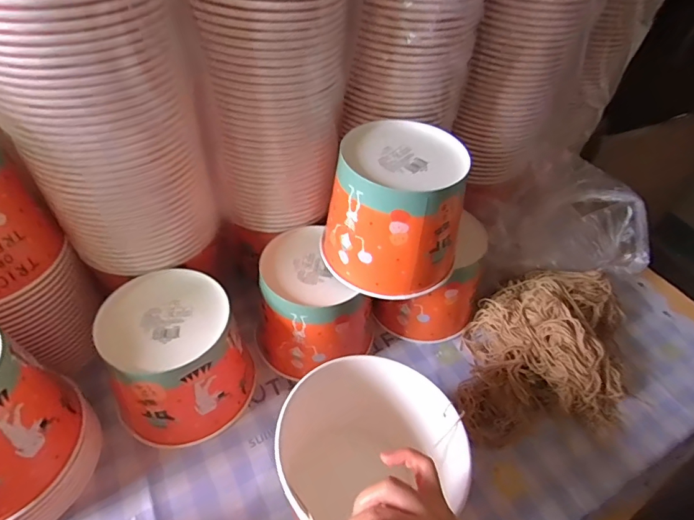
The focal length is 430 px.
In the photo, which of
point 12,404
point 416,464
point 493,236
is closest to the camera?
point 416,464

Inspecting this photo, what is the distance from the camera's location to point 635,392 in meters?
0.589

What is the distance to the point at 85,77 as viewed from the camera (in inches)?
12.88

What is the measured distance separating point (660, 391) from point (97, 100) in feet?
2.444

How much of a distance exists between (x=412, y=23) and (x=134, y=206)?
1.070 feet

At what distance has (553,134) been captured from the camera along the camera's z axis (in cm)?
62.5

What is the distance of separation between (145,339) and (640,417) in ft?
2.020

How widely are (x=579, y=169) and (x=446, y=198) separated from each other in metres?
0.377

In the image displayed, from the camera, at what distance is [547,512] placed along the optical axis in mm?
474

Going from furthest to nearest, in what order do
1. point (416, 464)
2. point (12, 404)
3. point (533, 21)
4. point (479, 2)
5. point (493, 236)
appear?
point (493, 236) > point (533, 21) > point (479, 2) > point (12, 404) > point (416, 464)

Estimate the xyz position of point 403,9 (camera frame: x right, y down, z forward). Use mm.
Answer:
(54, -239, 412)

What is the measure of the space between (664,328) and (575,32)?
1.542ft

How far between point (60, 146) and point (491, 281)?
0.580 meters

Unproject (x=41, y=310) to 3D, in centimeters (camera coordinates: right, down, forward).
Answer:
(-33.7, 5.6, 47.7)

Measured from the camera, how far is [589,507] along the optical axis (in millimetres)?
478

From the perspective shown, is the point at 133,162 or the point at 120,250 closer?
the point at 133,162

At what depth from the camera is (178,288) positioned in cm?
47.9

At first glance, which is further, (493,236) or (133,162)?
(493,236)

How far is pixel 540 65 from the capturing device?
0.524 metres

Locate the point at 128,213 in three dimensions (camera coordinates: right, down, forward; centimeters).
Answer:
(-21.8, -4.7, 43.0)

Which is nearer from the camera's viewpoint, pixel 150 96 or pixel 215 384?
pixel 150 96

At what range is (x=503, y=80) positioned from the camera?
1.789 feet

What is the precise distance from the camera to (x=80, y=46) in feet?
1.027
